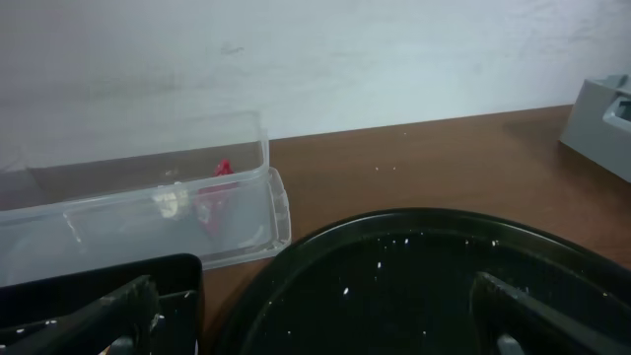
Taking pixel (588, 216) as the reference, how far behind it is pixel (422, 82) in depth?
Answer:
23.8 cm
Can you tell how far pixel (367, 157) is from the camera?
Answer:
53.6 cm
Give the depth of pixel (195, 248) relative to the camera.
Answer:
35.5 cm
